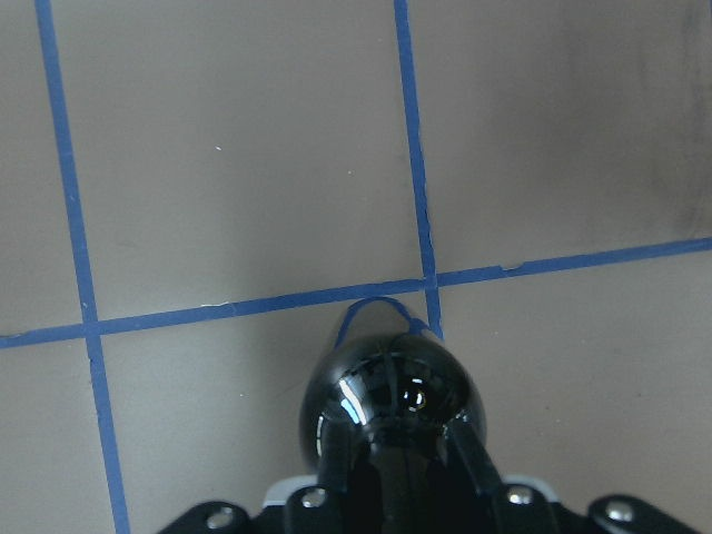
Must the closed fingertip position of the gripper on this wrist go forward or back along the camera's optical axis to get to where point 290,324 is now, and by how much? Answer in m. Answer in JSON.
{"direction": "forward", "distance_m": 0.210}

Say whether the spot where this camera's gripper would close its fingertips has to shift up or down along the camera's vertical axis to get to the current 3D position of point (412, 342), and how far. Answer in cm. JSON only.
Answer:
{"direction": "up", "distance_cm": 3.0}

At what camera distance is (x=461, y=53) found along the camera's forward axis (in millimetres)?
371

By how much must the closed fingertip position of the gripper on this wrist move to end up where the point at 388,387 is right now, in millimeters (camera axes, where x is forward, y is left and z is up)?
(14, 2, 17)

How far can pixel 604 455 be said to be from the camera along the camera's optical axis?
0.396 meters

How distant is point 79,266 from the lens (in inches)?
14.02

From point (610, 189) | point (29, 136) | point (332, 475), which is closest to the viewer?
point (332, 475)

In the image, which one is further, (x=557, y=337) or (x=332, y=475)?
(x=557, y=337)

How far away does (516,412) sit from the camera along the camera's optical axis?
1.273 feet

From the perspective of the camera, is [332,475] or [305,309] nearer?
[332,475]

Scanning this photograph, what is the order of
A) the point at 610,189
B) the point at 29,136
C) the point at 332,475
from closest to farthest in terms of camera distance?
the point at 332,475 → the point at 29,136 → the point at 610,189

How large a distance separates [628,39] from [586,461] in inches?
12.59

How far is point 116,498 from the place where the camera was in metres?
0.366

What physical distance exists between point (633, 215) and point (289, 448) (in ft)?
1.017

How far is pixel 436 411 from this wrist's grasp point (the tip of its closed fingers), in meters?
0.019

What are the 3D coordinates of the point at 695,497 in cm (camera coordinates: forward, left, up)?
(40.4, -26.5, -18.3)

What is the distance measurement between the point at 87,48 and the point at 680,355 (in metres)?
0.488

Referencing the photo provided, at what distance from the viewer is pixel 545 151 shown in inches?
14.96

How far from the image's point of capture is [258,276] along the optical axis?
14.45 inches

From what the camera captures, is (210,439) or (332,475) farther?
(210,439)

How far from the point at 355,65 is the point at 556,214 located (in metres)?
0.183

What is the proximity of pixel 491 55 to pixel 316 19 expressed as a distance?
0.420 feet

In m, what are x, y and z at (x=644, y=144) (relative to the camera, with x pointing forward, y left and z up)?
(0.386, -0.214, 0.092)

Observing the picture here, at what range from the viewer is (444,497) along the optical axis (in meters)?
0.127

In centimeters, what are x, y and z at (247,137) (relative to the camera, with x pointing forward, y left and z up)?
(36.2, 8.0, 9.0)

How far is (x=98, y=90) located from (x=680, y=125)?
0.423 meters

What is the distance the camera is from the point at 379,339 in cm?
19.5
